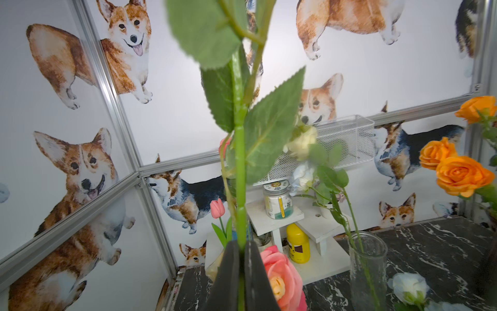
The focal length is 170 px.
<question>Suppose the image is rotated so its left edge becomes the top edge. Would the white rose at [302, 178] be below or above the pink bloom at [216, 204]?</question>
<answer>Below</answer>
<question>At a constant speed, which of the pink bloom or the pink rose at [285, 280] would the camera reach sooner if heading straight for it?</question>
<answer>The pink rose</answer>
<question>Ranking the objects by how close they appear to the image's bottom edge, closest first, does the pink rose at [285, 280] rank above the white rose at [302, 178]?</question>
<answer>Yes</answer>
<question>Sliding the pink bloom away from the white rose at [302, 178]? Push it left or right, as the camera sees it?</question>
<answer>Left</answer>
